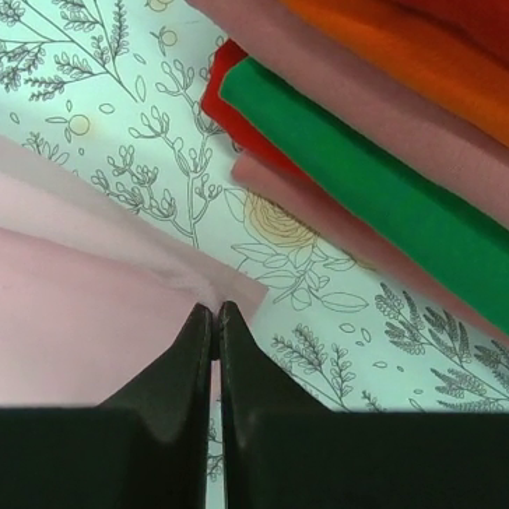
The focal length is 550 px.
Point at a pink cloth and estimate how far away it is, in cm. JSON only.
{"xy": [302, 199], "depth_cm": 21.8}
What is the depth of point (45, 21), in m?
0.238
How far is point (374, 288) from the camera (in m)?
0.238
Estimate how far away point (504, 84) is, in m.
0.126
